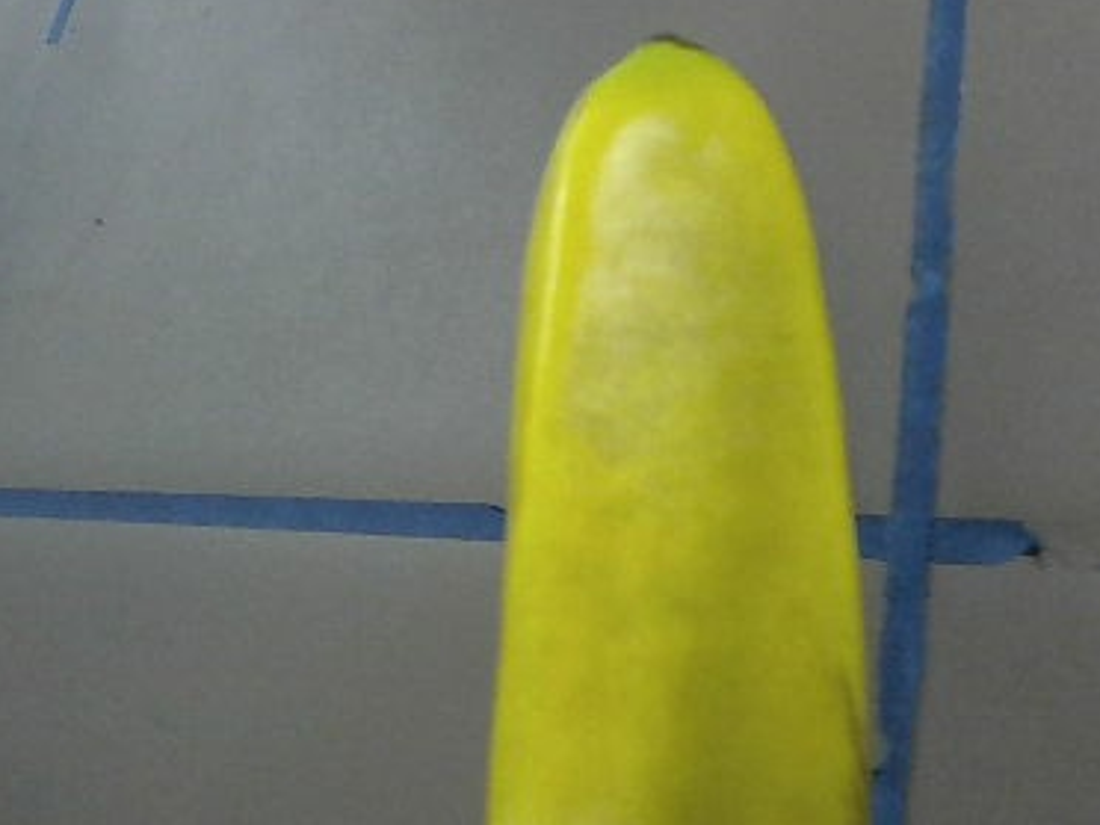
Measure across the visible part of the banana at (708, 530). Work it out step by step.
True size ≈ 3.1 cm
Endpoints: (510, 530), (853, 530)
Size in pixels = 853 - 510 = 343 px
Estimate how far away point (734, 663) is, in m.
0.113
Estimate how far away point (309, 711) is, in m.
0.366
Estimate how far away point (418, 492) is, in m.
0.378
